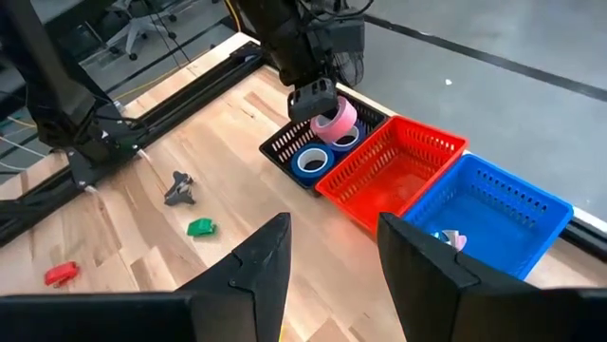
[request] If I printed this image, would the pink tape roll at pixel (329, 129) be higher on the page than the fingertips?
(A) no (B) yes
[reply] (B) yes
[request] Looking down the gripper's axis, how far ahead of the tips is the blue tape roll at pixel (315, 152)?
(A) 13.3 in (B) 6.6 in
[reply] (A) 13.3 in
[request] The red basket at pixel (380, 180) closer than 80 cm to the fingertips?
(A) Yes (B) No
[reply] (A) Yes
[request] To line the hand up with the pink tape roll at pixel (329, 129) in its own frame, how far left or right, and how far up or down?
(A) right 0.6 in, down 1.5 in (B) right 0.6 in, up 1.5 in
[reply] (A) right 0.6 in, down 1.5 in
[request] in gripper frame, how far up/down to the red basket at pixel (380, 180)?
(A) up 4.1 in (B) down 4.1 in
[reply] (B) down 4.1 in
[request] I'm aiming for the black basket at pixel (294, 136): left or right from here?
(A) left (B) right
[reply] (A) left
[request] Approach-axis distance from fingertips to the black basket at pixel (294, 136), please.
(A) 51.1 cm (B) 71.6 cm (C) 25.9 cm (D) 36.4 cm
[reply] (D) 36.4 cm
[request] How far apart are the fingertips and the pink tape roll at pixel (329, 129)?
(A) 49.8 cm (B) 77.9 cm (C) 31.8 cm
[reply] (C) 31.8 cm
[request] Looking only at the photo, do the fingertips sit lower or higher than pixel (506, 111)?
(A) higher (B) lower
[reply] (B) lower
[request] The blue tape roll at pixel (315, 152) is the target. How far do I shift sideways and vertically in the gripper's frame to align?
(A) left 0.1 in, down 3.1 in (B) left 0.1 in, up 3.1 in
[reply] (A) left 0.1 in, down 3.1 in
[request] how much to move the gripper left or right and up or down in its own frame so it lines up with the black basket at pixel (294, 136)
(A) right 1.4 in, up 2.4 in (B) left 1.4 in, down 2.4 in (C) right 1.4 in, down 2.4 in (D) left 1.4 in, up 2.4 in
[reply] (B) left 1.4 in, down 2.4 in
